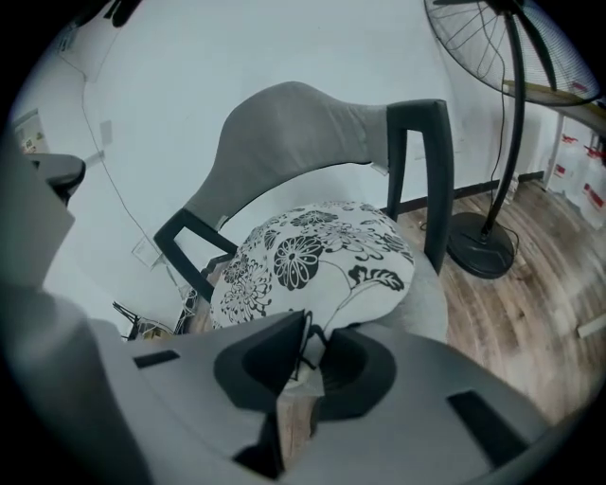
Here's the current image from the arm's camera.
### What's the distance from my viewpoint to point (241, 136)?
Roughly 0.326 metres.

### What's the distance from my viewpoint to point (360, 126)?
Roughly 0.230 metres.

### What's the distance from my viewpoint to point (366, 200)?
Roughly 0.820 metres.

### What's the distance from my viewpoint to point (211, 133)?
Roughly 0.571 metres.

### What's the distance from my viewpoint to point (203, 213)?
Roughly 0.326 metres.

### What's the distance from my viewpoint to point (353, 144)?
Roughly 0.273 metres.

